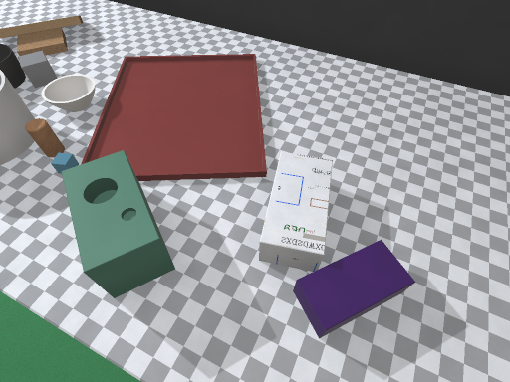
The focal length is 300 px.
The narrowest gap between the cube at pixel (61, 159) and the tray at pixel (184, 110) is 0.4 inches.
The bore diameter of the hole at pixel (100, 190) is 1.3 inches.
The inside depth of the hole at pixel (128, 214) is 0.2 inches.
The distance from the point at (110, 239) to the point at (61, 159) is 8.1 inches.
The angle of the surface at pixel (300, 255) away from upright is 1°.
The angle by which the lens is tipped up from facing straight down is 37°.
